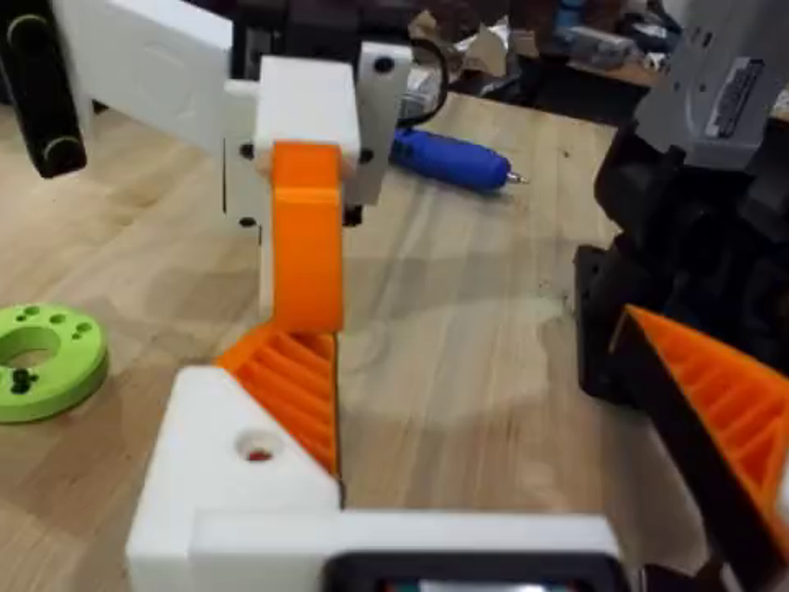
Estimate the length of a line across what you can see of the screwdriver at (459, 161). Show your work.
True size ≈ 4.6 cm
Edge pixels: (454, 185), (465, 142)
Apparent size = √((465 − 454)² + (185 − 142)²) = 44 px
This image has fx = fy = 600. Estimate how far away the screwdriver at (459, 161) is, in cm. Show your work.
Distance from the camera = focal length × true size / apparent size = 600 × 4.6 / 44 = 62.7 cm
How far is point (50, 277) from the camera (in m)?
0.448
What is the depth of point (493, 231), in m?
0.587
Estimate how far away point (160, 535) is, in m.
0.093
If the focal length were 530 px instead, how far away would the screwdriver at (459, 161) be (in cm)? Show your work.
Distance from the camera = focal length × true size / apparent size = 530 × 4.6 / 44 = 55.4 cm
